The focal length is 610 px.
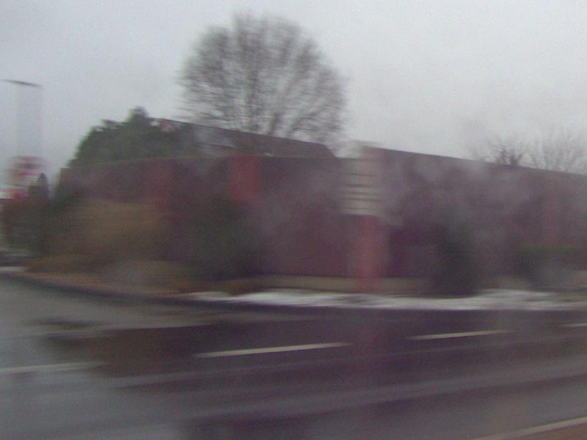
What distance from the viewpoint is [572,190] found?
16.5 meters

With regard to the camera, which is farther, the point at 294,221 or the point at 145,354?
the point at 145,354

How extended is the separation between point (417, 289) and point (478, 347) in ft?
5.94

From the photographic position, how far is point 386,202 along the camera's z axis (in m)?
13.6

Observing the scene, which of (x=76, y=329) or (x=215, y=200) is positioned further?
(x=76, y=329)

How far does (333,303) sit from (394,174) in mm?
3965

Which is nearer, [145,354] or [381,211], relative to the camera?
[381,211]

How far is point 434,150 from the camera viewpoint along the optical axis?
46.9 ft

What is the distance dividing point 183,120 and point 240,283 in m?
34.3

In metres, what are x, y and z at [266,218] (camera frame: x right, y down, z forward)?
(-0.57, -0.04, 14.28)

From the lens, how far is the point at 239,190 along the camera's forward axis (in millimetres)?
14558

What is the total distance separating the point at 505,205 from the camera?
15.3 m

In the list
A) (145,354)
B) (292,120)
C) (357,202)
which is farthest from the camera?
(292,120)

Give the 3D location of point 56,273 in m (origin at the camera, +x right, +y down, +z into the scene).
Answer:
(-5.31, 1.19, 15.17)

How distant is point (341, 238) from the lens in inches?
535

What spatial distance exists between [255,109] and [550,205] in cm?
2218

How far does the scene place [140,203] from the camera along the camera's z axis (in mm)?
15423

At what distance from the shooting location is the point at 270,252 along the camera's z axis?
1428 centimetres

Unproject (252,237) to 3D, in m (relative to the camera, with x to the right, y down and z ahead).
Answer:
(-0.83, 0.36, 13.32)

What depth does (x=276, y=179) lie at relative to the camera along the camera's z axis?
14.2 meters

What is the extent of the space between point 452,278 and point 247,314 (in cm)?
451

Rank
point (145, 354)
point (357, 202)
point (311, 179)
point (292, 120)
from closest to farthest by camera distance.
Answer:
point (357, 202) → point (311, 179) → point (145, 354) → point (292, 120)

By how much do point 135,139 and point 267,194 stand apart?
107 feet
